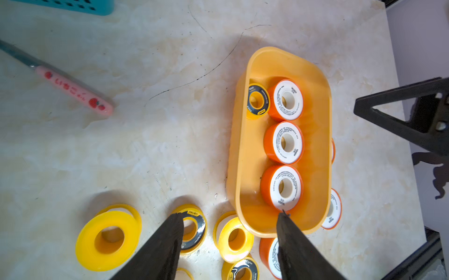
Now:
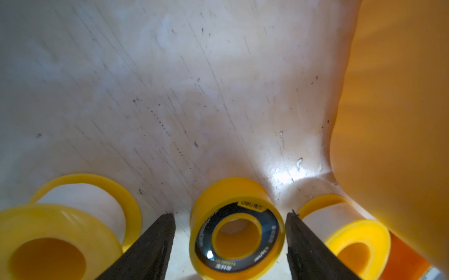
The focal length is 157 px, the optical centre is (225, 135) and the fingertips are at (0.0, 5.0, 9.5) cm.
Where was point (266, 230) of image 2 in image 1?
[199, 225]
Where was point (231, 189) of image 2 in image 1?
[185, 207]
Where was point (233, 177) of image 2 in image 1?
[186, 203]
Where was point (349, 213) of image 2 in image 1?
[234, 216]
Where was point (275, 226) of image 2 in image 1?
[203, 223]
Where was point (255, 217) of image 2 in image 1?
[194, 218]
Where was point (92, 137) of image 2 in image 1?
[127, 187]
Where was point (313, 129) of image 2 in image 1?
[220, 181]
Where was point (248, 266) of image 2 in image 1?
[192, 245]
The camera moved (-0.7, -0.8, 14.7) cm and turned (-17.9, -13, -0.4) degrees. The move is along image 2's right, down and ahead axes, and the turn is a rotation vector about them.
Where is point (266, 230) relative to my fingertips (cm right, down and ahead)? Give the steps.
Same point in image 1: (199, 225)
Lens distortion: small
Without the rotation = (199, 225) rotated by (17.9, 13, 0.4) degrees = (236, 167)
Parallax in y = 167 - 230 = -63 px
Pixels from centre = 167 - 135 = 32 px
Depth = (focal length · move down - pixels from centre · move ahead) / parallax = (157 · (-0.8) - 32 · 14.7) / (-63) = (-125.6 - 470.4) / (-63) = -596 / (-63) = 9.5 cm
Right of the camera ≈ 2.4 cm
Down from the camera ≈ 5.4 cm
Offset = (right, down, depth) - fingertips = (2.4, 5.4, 9.5) - (0.0, 5.0, 9.5) = (2.4, 0.4, 0.0) cm
Is that point where the fingertips would close? maybe
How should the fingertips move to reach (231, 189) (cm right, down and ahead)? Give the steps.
Same point in image 1: (185, 207)
Lens distortion: small, but non-square pixels can throw off triangulation
Depth ≈ 8.4 cm
Right of the camera ≈ 0.3 cm
Down from the camera ≈ 2.7 cm
Offset = (right, down, depth) - fingertips = (0.3, 2.7, 8.4) - (0.0, 5.0, 9.5) = (0.3, -2.3, -1.1) cm
Is that point where the fingertips would close? no
